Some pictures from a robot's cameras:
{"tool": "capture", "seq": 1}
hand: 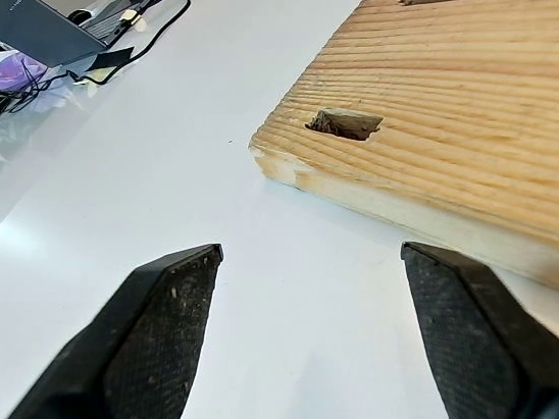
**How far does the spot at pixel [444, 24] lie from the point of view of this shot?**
About 159 mm.

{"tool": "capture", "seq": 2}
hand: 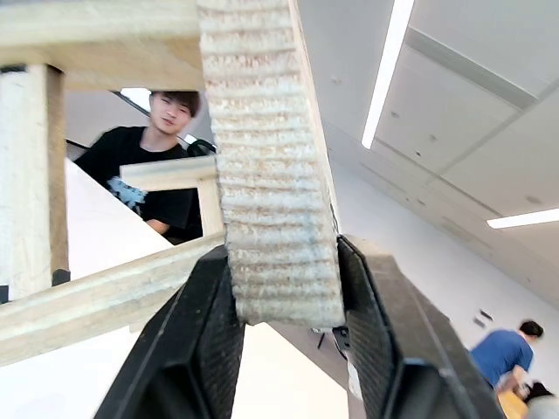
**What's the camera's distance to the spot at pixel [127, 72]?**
About 127 mm.

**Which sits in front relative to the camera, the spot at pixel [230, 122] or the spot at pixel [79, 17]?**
The spot at pixel [230, 122].

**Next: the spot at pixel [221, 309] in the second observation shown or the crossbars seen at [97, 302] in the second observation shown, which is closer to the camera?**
The spot at pixel [221, 309] in the second observation shown.

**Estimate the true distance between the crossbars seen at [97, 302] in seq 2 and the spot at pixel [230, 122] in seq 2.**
About 83 mm.

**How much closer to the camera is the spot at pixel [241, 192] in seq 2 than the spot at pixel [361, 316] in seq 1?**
43 mm.

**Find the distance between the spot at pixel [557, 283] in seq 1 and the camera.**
About 95 mm.

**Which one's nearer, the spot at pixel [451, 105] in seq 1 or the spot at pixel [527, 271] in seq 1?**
The spot at pixel [527, 271] in seq 1.

